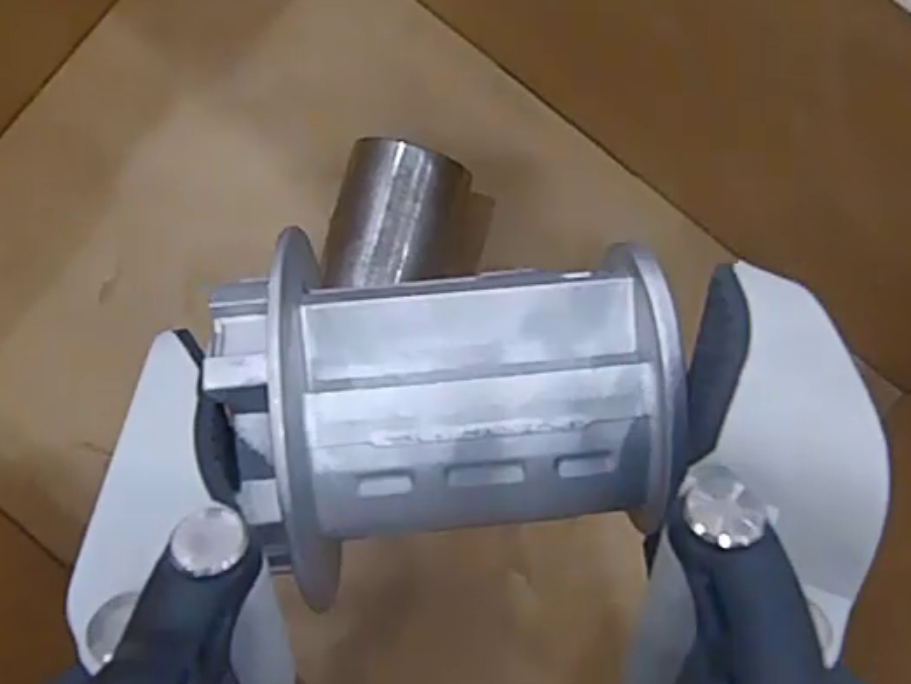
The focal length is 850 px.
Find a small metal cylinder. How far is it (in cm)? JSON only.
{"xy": [395, 231], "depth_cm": 24.6}
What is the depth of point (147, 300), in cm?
27.3
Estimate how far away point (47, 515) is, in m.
0.265
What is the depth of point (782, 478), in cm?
8.9
